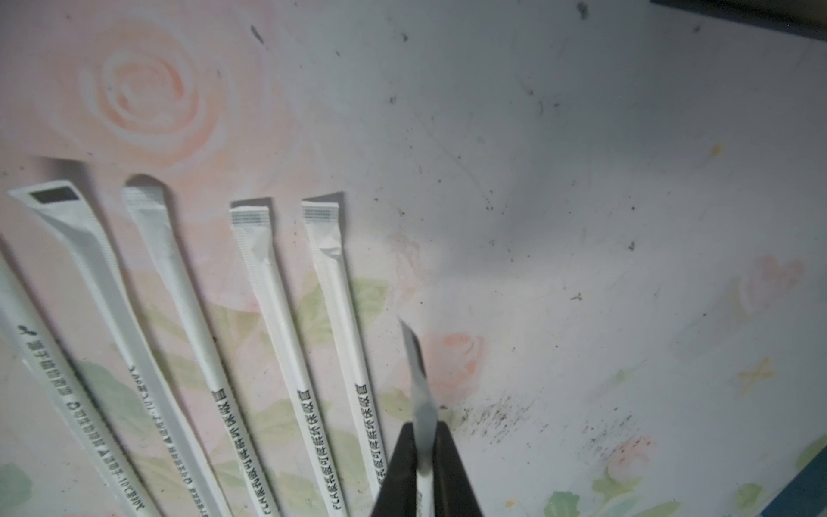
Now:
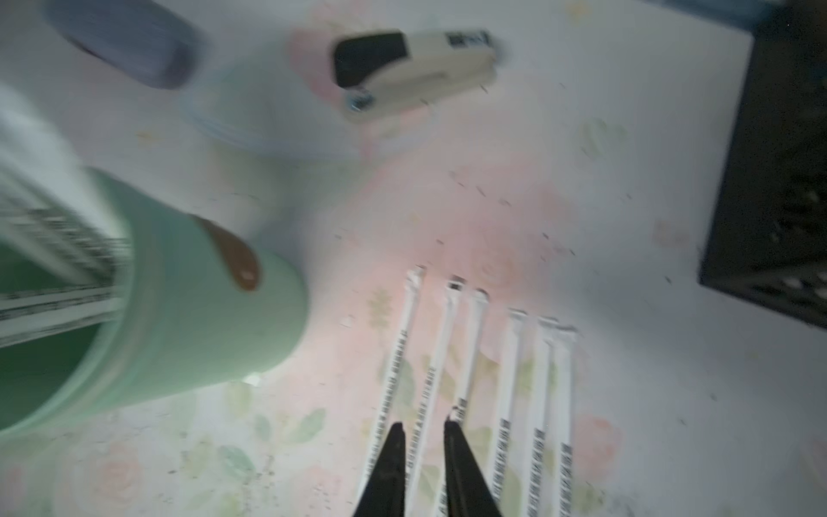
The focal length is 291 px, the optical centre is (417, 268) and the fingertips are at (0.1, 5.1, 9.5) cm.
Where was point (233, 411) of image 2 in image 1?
out of view
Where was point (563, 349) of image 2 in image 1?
[366, 248]
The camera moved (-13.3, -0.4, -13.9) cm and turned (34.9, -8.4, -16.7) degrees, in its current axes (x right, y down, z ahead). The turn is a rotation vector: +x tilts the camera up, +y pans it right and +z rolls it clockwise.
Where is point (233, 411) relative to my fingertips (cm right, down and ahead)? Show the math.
Match in image 1: out of view, so can't triangulate
Estimated depth ≈ 25.1 cm
Right of the camera ≈ -15.9 cm
Down from the camera ≈ 11.5 cm
From the fingertips = (right, down, depth) - fingertips = (-15.9, 11.5, 25.1) - (0.1, 5.1, 9.5) = (-16.0, 6.4, 15.6) cm
Between the fingers? no
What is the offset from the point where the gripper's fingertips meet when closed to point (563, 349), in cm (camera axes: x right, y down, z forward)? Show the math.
Match in image 1: (366, 248)
Lens distortion: small
Corrected for the turn = (366, 248) rotated by (-34.9, 8.4, 16.7) degrees = (386, 428)
Disparity in x = 386 - 563 = -177 px
Pixels from centre = 386 - 417 = -31 px
Depth = (focal length · move right - pixels from centre · move ahead) / disparity = (291 · (-13.3) - (-31) · (-13.9)) / (-177) = (-3870.3 - 430.9) / (-177) = -4301.2 / (-177) = 24.3 cm
Right of the camera ≈ 12.2 cm
Down from the camera ≈ 6.3 cm
From the fingertips = (right, down, depth) - fingertips = (12.2, 6.3, 24.3) - (0.1, 5.1, 9.5) = (12.1, 1.2, 14.8) cm
Between the fingers? no
